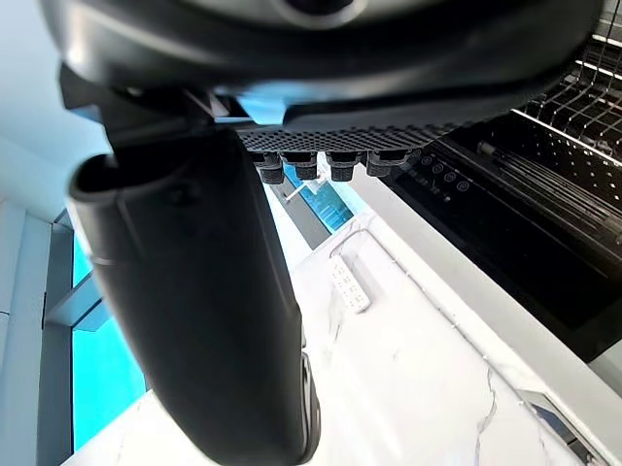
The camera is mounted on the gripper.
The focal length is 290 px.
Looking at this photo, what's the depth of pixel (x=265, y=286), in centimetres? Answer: 6.4 cm
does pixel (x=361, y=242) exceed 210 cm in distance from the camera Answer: nope
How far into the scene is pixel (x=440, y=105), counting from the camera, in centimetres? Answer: 5.6 cm
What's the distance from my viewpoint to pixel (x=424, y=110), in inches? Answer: 2.3 in
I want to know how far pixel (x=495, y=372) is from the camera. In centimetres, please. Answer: 67.1 cm
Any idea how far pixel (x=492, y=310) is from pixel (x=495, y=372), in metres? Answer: 0.502 m
